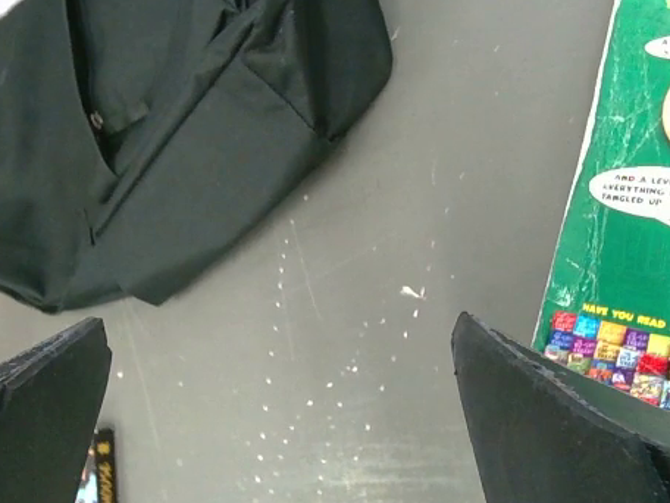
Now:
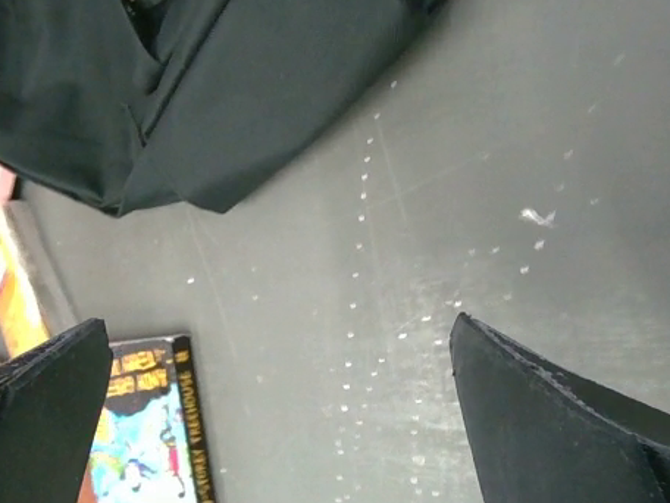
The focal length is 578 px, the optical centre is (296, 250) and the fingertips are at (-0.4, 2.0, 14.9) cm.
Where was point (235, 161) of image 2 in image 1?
[174, 254]
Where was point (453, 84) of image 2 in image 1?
[350, 196]
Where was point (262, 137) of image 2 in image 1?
[199, 232]
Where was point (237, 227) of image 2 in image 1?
[169, 320]
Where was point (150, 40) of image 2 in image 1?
[110, 157]
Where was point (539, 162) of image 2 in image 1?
[413, 250]
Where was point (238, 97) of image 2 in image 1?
[182, 199]
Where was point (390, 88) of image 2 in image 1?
[302, 200]
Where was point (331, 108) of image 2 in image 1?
[257, 209]
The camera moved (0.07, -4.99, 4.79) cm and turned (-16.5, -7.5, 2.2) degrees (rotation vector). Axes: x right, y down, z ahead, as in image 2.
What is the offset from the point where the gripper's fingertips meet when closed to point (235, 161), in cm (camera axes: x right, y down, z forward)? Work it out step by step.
In image 1: (174, 254)
Lens distortion: small
Corrected for the turn = (174, 254) rotated by (16.5, 7.5, -2.2) degrees = (246, 88)
Disparity in y = 88 - 161 = -73 px
Pixels from centre = 88 - 250 = -162 px
Depth = (focal length · move down - pixels from centre · move ahead) / disparity = (578 · (-4.99) - (-162) · 4.79) / (-73) = (-2884.22 - (-775.98)) / (-73) = -2108.24 / (-73) = 28.9 cm
Right of the camera = (x - centre x) · depth / focal length = (235 - 296) · 28.9 / 578 = -3.0 cm
Down from the camera = (y - centre y) · depth / focal length = (161 - 250) · 28.9 / 578 = -4.5 cm
Offset = (right, down, depth) - fingertips = (-3.0, -4.5, 28.9) - (-0.4, 2.0, 14.9) = (-2.6, -6.5, 14.0) cm
Is that point where the fingertips would close? no
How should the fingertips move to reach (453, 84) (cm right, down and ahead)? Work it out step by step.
In image 1: (350, 196)
Lens distortion: small
Corrected for the turn = (350, 196) rotated by (16.5, 7.5, -2.2) degrees = (429, 11)
Disparity in y = 11 - 84 = -73 px
Pixels from centre = 11 - 250 = -239 px
Depth = (focal length · move down - pixels from centre · move ahead) / disparity = (578 · (-4.99) - (-239) · 4.79) / (-73) = (-2884.22 - (-1144.81)) / (-73) = -1739.41 / (-73) = 23.8 cm
Right of the camera = (x - centre x) · depth / focal length = (453 - 296) · 23.8 / 578 = 6.5 cm
Down from the camera = (y - centre y) · depth / focal length = (84 - 250) · 23.8 / 578 = -6.8 cm
Offset = (right, down, depth) - fingertips = (6.5, -6.8, 23.8) - (-0.4, 2.0, 14.9) = (6.9, -8.8, 8.9) cm
Is that point where the fingertips would close? no
